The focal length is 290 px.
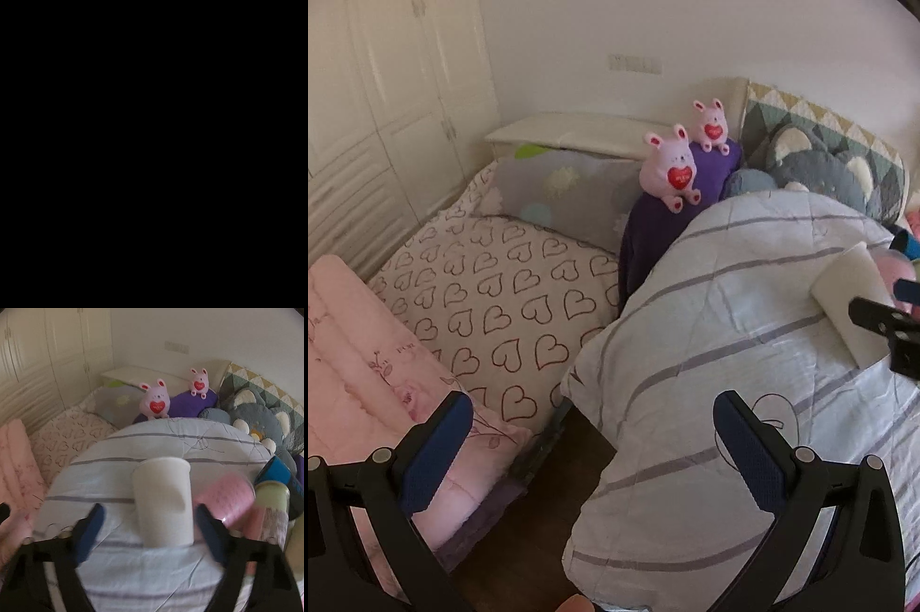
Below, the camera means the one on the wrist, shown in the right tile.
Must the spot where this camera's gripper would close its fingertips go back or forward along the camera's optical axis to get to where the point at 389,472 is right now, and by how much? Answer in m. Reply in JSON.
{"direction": "back", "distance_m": 0.079}

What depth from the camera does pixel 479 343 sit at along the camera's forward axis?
68.3 cm

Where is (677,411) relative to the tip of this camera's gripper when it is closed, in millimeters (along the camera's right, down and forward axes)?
(51, 28, 40)

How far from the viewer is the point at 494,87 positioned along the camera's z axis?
129.8cm

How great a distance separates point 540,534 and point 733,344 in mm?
825

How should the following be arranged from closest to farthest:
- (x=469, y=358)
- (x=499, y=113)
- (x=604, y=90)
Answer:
1. (x=469, y=358)
2. (x=604, y=90)
3. (x=499, y=113)

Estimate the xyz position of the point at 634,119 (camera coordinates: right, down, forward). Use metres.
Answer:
(0.116, -0.884, 1.173)

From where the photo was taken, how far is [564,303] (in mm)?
752

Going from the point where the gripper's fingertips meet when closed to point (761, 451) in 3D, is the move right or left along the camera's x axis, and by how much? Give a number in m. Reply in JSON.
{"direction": "right", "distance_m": 0.056}

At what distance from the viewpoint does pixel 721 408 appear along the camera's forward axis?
0.103 m

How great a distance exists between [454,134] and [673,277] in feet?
5.539

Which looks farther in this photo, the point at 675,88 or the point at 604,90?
the point at 604,90

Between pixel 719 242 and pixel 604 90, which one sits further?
pixel 604 90

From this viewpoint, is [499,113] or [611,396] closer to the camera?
[611,396]

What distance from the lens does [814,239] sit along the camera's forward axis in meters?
0.275

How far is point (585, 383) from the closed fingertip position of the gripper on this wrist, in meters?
0.186

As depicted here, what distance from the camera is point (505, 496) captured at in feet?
1.458

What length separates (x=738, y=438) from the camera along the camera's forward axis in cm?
8.8

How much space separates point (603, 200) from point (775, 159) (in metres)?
0.564

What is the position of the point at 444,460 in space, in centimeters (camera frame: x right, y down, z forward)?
(-5.4, 5.1, 7.3)

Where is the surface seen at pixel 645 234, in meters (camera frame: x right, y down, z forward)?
(0.064, -0.144, 0.571)

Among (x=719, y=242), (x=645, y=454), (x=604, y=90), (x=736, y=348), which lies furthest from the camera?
(x=604, y=90)

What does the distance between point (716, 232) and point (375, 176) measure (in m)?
1.537

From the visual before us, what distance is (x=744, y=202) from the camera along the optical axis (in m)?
0.309

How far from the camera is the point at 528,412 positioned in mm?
580

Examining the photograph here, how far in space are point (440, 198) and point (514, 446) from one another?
1.541 metres

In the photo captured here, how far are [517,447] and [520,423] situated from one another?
12.2 centimetres
